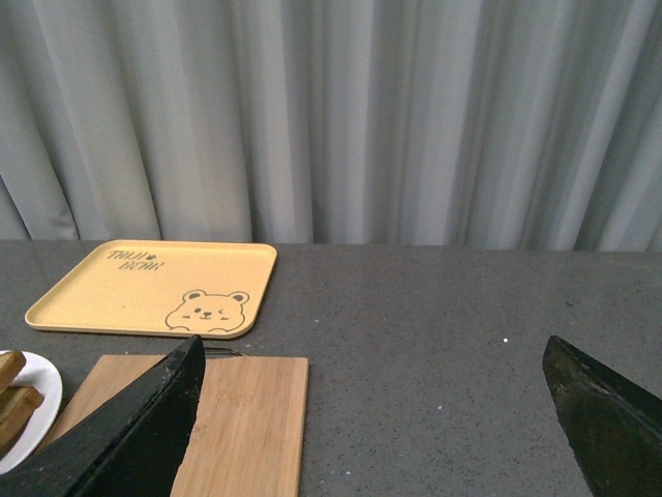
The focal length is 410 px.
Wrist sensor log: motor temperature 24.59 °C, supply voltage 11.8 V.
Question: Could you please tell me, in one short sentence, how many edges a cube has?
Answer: A cube has 12 edges.

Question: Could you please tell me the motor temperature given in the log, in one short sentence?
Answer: The motor temperature is 24.59 °C.

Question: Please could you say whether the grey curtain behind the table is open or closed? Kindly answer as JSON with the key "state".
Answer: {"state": "closed"}

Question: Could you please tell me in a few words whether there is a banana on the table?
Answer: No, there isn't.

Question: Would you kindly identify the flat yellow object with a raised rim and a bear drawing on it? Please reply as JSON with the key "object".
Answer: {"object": "tray"}

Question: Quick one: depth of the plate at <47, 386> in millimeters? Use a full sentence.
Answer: From the viewpoint of this photo, the plate at <47, 386> is 421mm away.

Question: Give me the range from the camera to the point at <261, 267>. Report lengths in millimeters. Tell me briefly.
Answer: The camera is separated from the point at <261, 267> by 662mm.

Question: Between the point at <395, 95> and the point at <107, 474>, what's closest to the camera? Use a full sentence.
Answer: Of the point at <395, 95> and the point at <107, 474>, the one in front from the camera's view is the point at <107, 474>.

